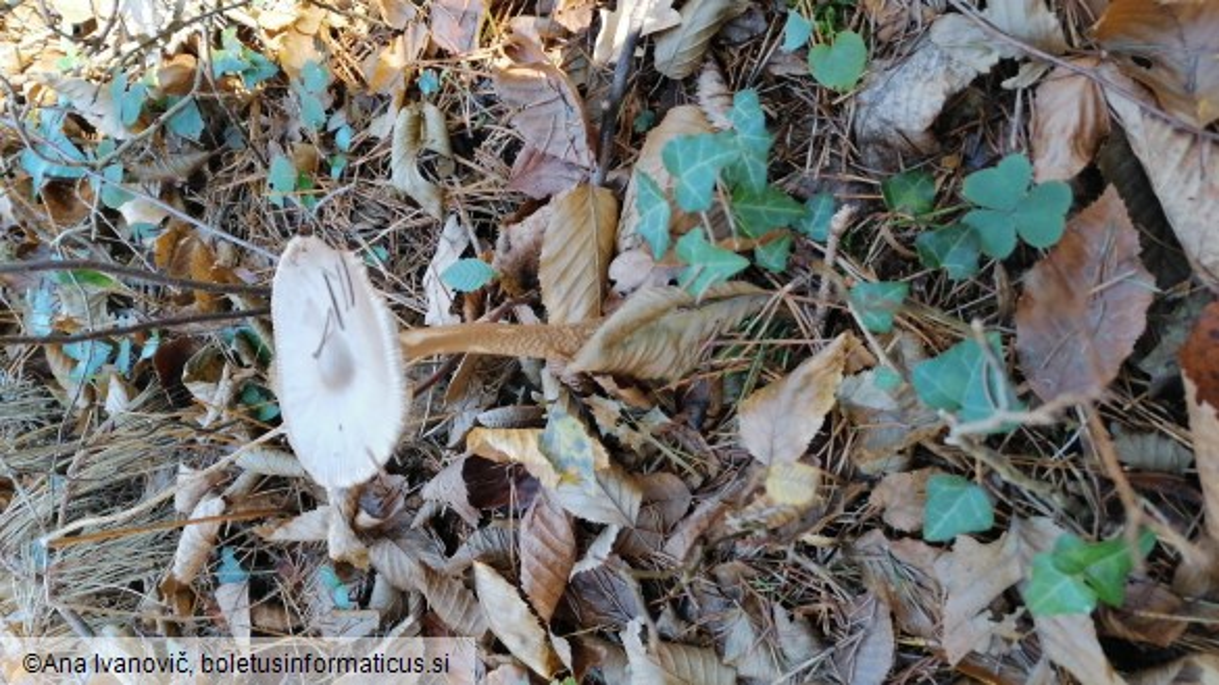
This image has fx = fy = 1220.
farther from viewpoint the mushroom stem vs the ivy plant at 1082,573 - The mushroom stem.
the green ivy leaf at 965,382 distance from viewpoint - 380 mm.
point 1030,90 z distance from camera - 410 mm.
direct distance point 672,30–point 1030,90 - 136 mm.
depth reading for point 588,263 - 465 mm.
